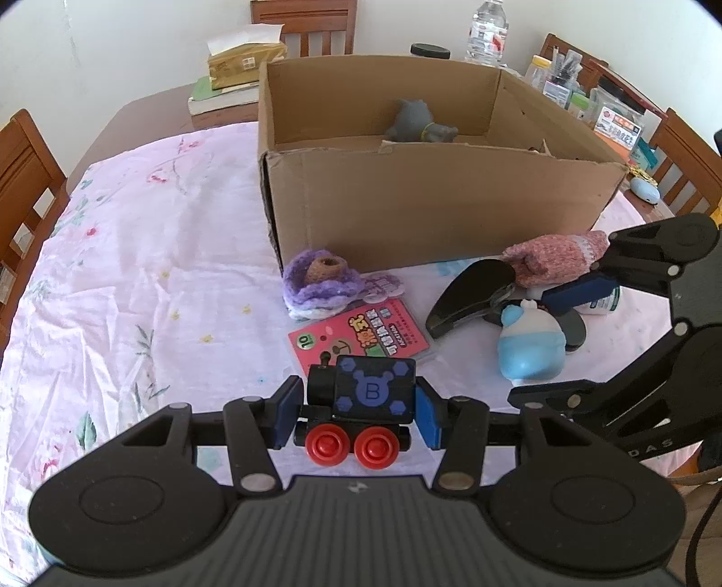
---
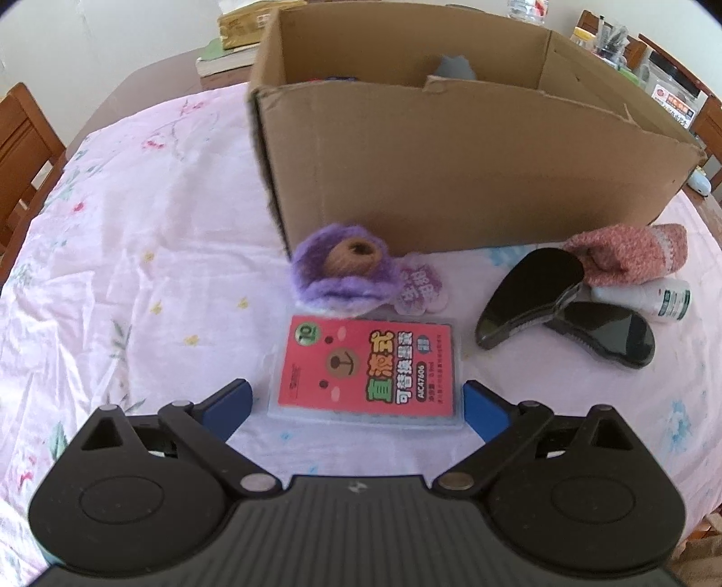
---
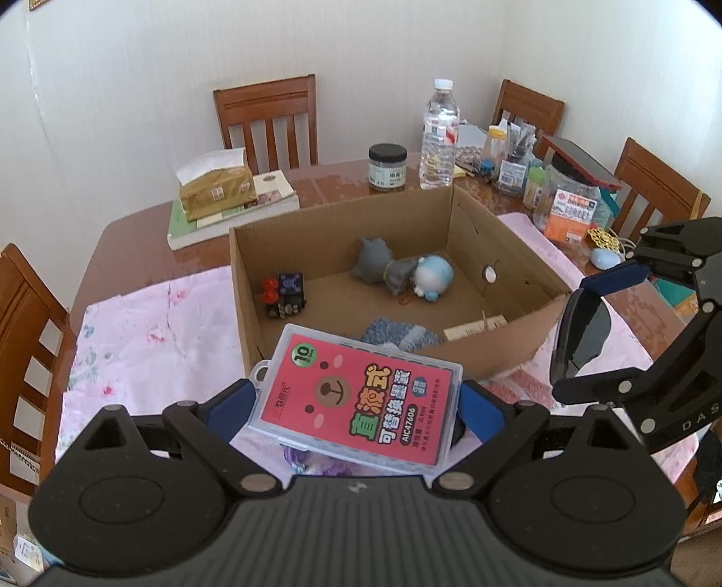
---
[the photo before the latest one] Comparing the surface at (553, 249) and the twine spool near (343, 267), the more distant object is the surface at (553, 249).
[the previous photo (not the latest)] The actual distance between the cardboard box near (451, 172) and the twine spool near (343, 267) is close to 6.2 cm.
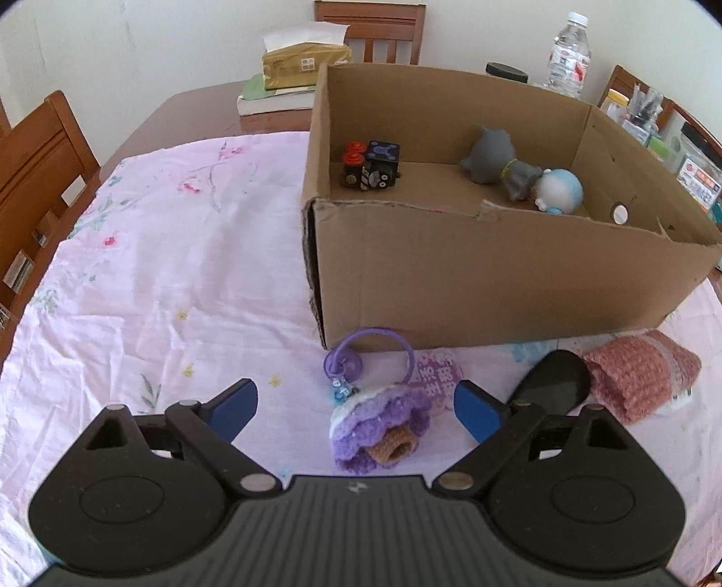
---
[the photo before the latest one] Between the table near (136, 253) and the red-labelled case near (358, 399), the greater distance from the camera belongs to the table.
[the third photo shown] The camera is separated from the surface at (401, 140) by 138.5 cm.
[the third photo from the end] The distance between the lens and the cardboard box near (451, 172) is 13.3 cm.
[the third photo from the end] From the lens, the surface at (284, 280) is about 18.1 cm away.
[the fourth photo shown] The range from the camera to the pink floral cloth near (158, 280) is 21.7 cm.
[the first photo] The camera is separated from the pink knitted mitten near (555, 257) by 19.5 cm.
